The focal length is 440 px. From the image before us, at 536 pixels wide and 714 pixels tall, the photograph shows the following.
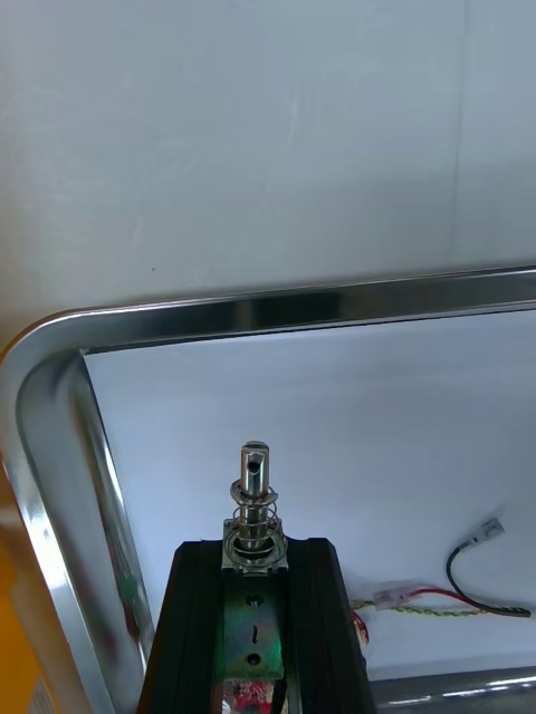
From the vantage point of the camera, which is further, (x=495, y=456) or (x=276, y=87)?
(x=495, y=456)

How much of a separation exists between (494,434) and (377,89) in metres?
0.14

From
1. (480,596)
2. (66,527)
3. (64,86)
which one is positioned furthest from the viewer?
(480,596)

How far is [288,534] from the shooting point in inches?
7.88

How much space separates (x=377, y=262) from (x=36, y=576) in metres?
0.20

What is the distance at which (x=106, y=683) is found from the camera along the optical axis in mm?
191

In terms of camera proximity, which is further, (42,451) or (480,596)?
(480,596)

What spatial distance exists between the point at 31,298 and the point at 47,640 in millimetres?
173

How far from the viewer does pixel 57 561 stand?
0.16 metres

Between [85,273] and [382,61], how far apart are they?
0.400 feet

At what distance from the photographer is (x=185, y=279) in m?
0.16

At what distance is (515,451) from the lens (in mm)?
190

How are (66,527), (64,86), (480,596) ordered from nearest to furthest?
(64,86) < (66,527) < (480,596)

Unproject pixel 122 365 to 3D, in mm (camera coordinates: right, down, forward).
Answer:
(-51, 7, 166)

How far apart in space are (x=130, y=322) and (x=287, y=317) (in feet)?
0.16

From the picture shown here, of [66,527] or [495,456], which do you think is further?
[495,456]

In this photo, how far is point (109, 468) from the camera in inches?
7.12

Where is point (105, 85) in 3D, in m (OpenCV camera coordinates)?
(-0.048, -0.082, 0.137)

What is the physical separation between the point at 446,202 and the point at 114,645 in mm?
229

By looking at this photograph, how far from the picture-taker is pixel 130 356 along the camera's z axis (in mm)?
165

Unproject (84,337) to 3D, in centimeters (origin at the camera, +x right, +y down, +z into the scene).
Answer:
(-5.3, -0.3, 13.5)

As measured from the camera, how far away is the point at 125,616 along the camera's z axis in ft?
0.65

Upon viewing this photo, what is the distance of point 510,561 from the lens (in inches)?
8.40
